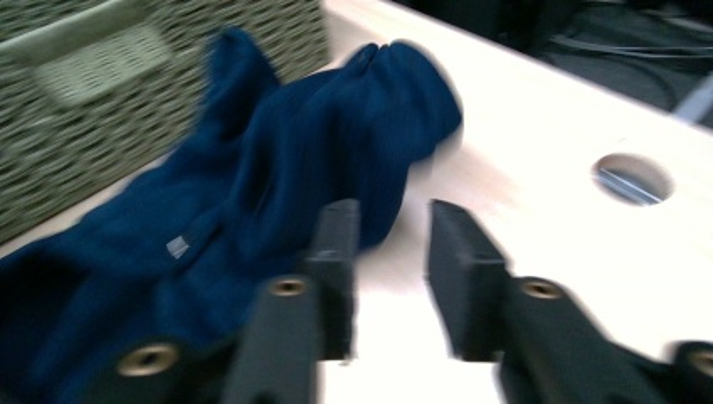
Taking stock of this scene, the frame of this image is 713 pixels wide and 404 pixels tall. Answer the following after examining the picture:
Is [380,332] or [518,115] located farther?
[518,115]

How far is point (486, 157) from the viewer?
292mm

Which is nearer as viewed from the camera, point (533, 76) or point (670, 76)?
point (533, 76)

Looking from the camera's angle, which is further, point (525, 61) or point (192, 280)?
point (525, 61)

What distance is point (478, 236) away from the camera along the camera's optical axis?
80 millimetres

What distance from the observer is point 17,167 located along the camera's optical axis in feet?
0.851

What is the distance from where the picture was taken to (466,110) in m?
0.328

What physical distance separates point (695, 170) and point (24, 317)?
46.9cm

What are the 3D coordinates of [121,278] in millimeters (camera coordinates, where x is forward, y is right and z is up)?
(230, -148, -49)

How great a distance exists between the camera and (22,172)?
263mm

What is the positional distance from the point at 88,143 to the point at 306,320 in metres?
0.307

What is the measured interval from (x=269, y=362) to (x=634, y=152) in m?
0.330

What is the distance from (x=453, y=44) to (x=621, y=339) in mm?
318

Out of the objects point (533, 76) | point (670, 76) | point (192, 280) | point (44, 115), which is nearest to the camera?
point (192, 280)

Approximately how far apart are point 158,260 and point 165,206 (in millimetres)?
45

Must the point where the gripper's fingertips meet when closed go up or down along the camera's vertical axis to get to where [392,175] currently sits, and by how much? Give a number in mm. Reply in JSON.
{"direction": "up", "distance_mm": 21}

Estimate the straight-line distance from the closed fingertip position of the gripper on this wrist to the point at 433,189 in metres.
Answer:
0.172

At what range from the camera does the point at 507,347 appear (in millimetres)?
69

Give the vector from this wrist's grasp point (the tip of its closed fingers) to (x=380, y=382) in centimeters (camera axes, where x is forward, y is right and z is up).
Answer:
(8.6, 0.5, -9.2)

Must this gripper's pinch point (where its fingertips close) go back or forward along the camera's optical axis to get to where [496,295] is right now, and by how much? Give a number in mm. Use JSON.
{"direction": "back", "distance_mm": 40}

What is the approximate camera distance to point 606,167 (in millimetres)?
285

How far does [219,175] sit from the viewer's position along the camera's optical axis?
0.284 meters

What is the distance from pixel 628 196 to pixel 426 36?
0.865 ft

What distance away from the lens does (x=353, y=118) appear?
0.677ft

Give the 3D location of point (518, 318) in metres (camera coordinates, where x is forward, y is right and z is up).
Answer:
(0.063, 0.028, -0.020)

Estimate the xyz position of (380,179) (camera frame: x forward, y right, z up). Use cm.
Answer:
(21.3, 1.5, 1.3)

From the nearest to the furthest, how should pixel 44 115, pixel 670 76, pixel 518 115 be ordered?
pixel 44 115
pixel 518 115
pixel 670 76
